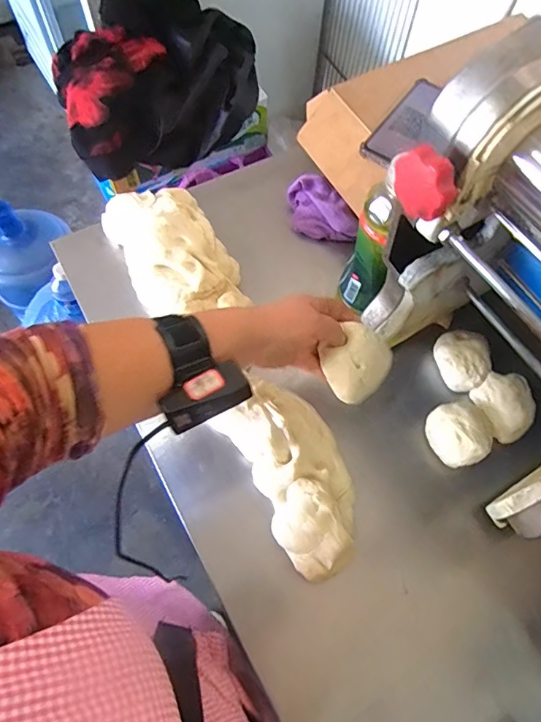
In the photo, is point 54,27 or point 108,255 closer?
point 108,255

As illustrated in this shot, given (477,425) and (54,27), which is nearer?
(477,425)

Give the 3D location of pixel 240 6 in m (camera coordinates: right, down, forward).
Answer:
(-0.067, -0.789, 1.068)

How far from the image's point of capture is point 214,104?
2.905 feet

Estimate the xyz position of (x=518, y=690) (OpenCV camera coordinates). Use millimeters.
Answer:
(239, 317, 469)

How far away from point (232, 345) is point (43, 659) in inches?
10.42

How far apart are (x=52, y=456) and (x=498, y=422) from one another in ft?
1.477

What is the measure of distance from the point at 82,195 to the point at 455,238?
67.92 inches

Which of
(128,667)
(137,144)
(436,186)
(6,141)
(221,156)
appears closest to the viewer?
(128,667)

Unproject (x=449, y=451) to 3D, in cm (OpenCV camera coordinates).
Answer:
(19.2, 9.7, 52.0)

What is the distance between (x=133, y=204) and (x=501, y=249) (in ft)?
1.433

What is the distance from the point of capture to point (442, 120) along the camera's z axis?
304 millimetres

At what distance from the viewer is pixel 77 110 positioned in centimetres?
83.7

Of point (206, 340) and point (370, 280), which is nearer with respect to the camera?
point (206, 340)

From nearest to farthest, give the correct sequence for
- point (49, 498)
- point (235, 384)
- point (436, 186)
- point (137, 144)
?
point (436, 186) → point (235, 384) → point (137, 144) → point (49, 498)

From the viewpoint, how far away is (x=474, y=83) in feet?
0.943

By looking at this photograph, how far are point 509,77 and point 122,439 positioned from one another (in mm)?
1232

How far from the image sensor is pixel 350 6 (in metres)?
1.114

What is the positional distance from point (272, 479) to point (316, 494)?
4.8cm

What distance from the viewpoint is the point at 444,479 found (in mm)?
554

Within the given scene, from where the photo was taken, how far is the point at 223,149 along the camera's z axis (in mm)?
1008

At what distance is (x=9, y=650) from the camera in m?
0.194

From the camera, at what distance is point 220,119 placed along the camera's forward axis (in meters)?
0.894
